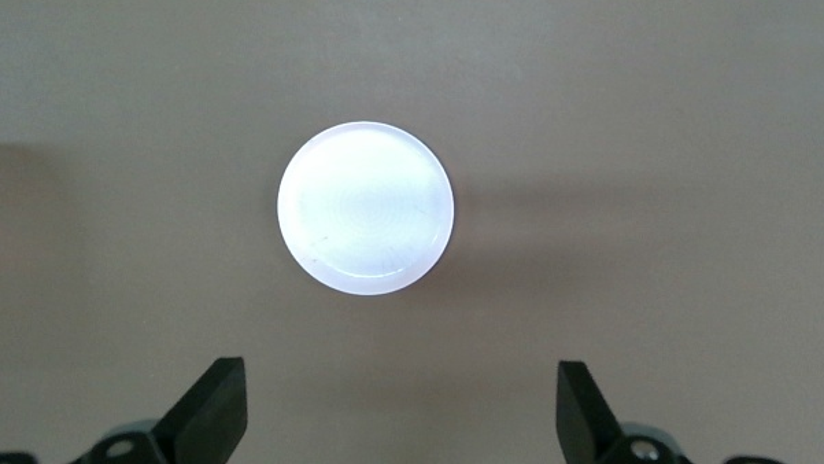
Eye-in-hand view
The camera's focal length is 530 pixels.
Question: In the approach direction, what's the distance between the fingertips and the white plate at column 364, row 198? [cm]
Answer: 41.1 cm ahead.

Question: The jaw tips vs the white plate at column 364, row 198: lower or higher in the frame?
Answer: In the frame, the jaw tips appear lower than the white plate at column 364, row 198.

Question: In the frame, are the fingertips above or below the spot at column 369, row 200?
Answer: The fingertips appear below the spot at column 369, row 200 in the frame.

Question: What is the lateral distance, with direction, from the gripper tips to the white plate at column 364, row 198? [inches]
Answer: Maybe 2.7 in to the left.

